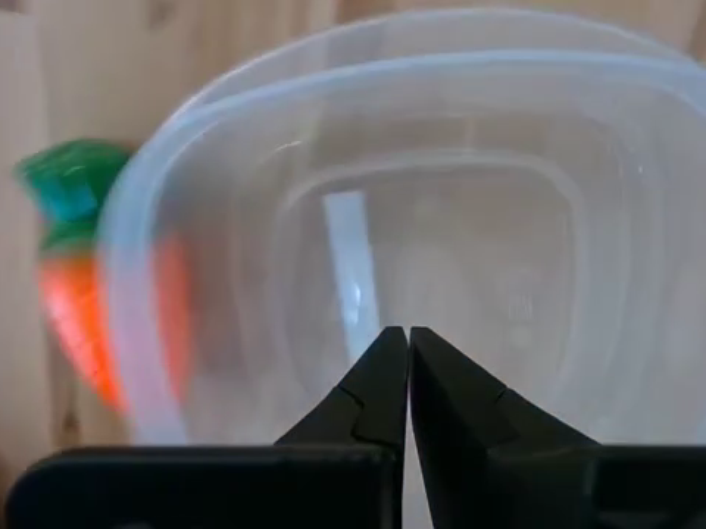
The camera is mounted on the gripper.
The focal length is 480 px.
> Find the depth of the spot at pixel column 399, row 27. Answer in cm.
14.2cm
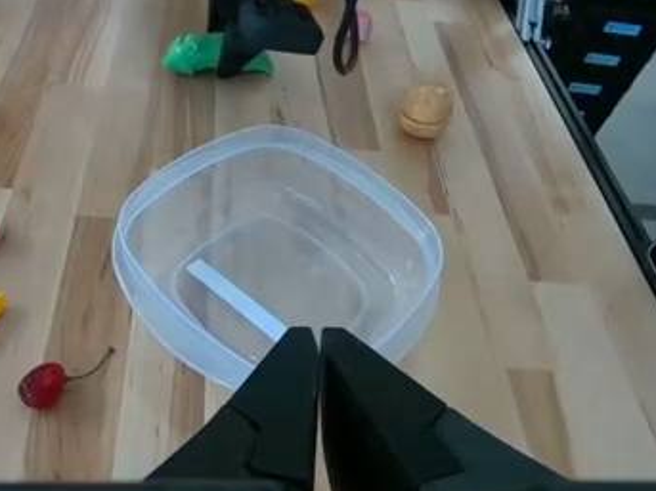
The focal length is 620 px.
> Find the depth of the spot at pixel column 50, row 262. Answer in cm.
36.6cm
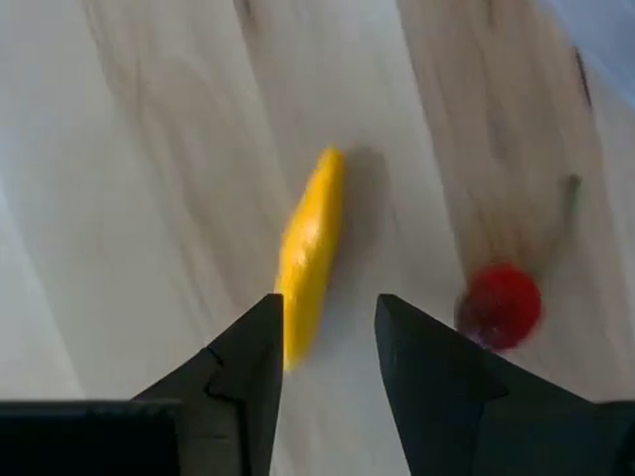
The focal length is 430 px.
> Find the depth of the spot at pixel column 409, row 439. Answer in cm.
8.4cm
